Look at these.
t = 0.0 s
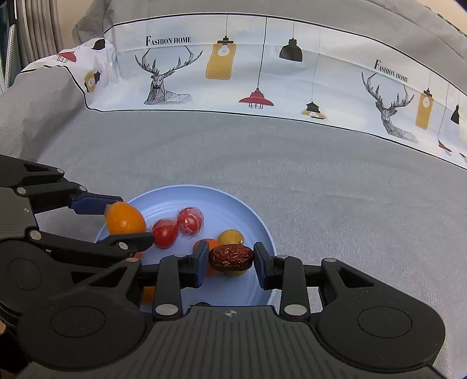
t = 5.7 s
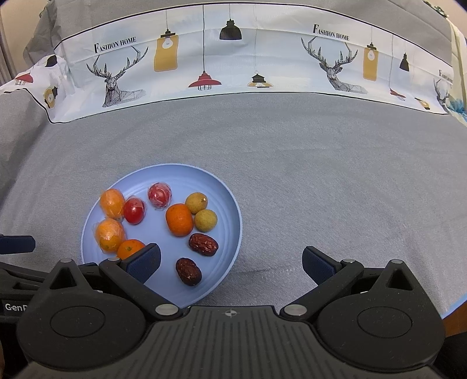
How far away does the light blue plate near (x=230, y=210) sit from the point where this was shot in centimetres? 25.6
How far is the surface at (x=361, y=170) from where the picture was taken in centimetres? 31.5
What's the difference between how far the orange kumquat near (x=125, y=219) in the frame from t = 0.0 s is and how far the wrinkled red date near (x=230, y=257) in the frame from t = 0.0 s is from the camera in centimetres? 2.9
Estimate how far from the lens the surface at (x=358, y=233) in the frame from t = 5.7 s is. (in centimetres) 24.7
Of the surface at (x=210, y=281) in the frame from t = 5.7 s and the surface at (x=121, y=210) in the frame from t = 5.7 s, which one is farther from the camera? surface at (x=121, y=210) in the frame from t = 5.7 s
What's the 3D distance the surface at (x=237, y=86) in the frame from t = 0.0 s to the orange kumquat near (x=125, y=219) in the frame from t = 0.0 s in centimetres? 44.3
